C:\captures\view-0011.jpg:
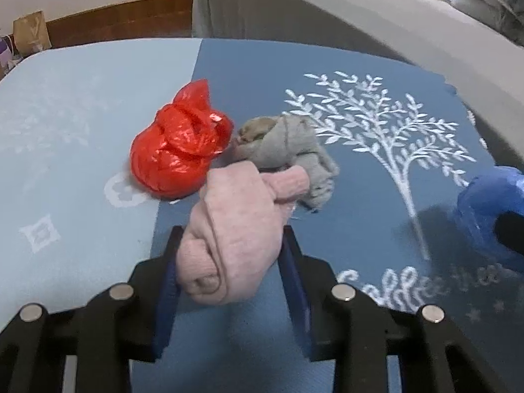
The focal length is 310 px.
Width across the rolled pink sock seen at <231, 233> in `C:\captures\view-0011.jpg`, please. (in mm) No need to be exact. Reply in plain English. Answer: 33 mm or so.
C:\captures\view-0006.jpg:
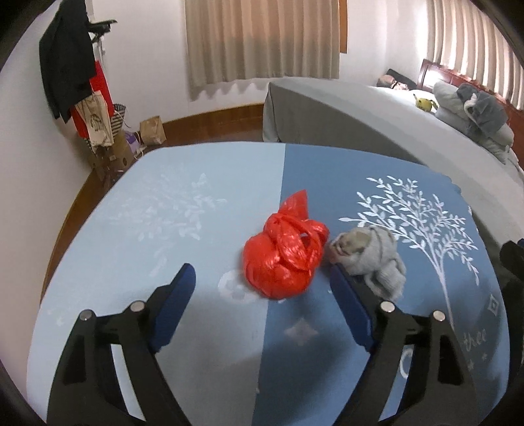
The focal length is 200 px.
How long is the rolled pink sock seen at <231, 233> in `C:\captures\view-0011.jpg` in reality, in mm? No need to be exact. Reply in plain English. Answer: I'd put the rolled pink sock seen at <231, 233> in `C:\captures\view-0011.jpg` at 50 mm.
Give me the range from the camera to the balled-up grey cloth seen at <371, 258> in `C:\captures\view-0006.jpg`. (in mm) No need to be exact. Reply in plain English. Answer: Depth: 124 mm.
